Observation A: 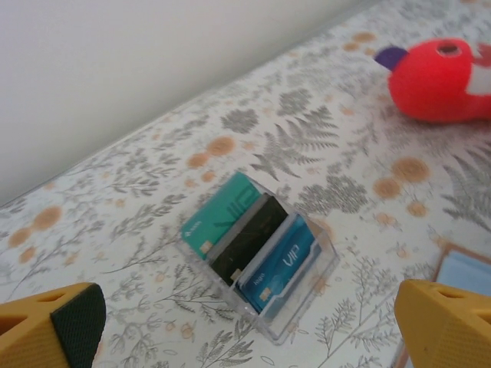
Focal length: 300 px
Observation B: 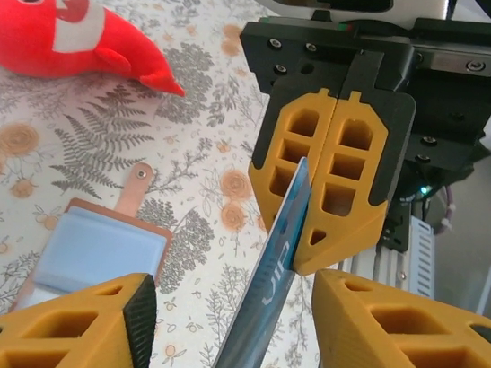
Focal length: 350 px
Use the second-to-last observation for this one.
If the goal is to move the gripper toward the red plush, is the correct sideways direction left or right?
right
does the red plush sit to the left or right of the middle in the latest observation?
left
